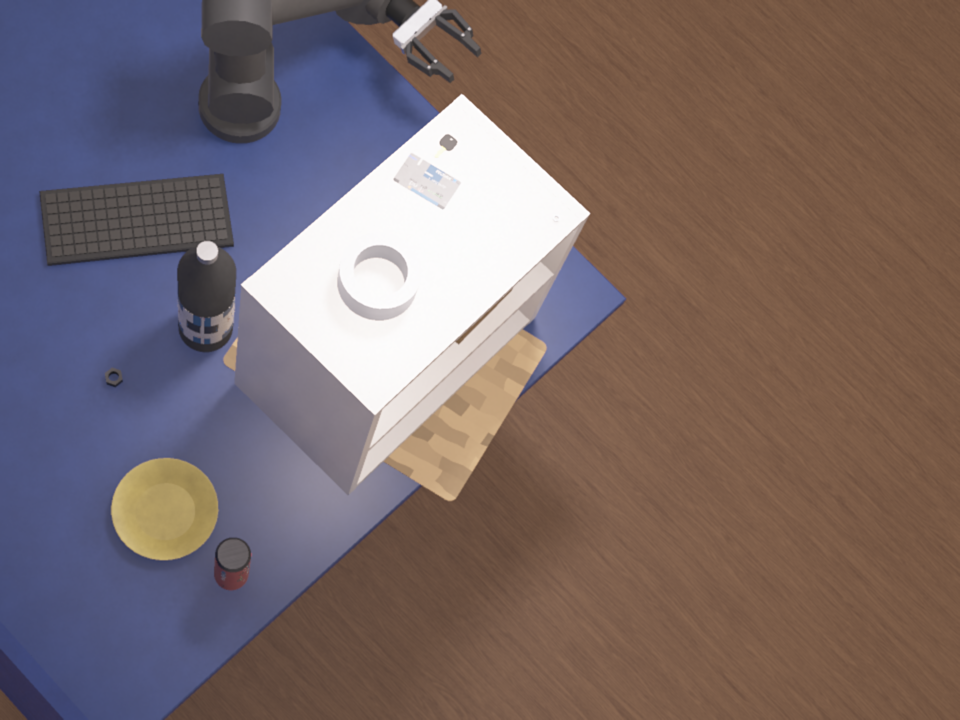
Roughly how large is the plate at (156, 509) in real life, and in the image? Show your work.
Physical span ≈ 16.0 cm
Edge pixels: (112, 509), (217, 509)
Span in pixels = 217 - 112 = 105 px
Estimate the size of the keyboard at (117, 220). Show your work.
Physical span ≈ 29.9 cm
Edge pixels: (43, 228), (228, 209)
Span in pixels = √((228 - 43)² + (228 - 209)²) = 186 px
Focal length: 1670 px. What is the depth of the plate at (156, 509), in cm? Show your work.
Depth = focal length · physical span / span in pixels = 1670 · 16.0 / 105 = 254.5 cm
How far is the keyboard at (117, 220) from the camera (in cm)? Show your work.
Depth = focal length · physical span / span in pixels = 1670 · 29.9 / 186 = 268.5 cm
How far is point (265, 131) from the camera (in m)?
2.824
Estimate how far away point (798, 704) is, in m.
3.460
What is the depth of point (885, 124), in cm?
397.6
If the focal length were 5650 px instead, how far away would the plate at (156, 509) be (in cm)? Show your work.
Depth = focal length · physical span / span in pixels = 5650 · 16.0 / 105 = 861.0 cm
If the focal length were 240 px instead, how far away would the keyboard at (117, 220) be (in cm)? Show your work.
Depth = focal length · physical span / span in pixels = 240 · 29.9 / 186 = 38.6 cm
